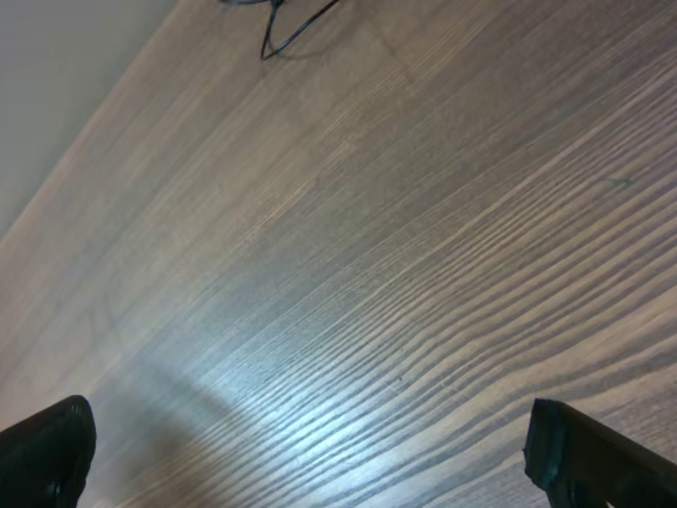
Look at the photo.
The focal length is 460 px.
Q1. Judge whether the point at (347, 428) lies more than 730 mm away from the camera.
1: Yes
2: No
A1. 2: No

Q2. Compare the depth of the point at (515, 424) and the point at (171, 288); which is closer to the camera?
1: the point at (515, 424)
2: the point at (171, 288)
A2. 1: the point at (515, 424)

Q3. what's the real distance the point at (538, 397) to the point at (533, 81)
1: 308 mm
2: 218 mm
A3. 2: 218 mm

